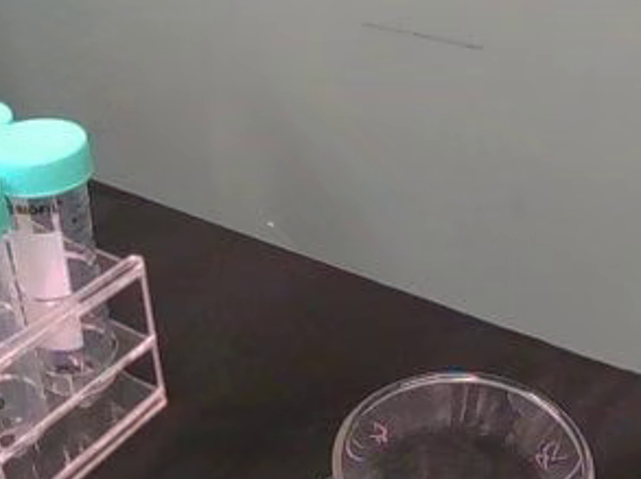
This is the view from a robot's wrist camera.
depth of the point at (230, 62) Answer: Approximately 92 cm.
How much more depth does the point at (464, 274) have than the point at (257, 335)? Answer: Approximately 49 cm.
The point at (257, 335) to the point at (197, 7), how far? Answer: Approximately 58 cm.
Which of the point at (197, 7) and the point at (73, 217) is at the front, depth-wise? Answer: The point at (73, 217).
I'd like the distance from the camera to the point at (408, 222). Answer: Approximately 90 cm.
Given 130 cm, is the point at (228, 40) nearer the camera than that? Reply YES or NO. Answer: YES.
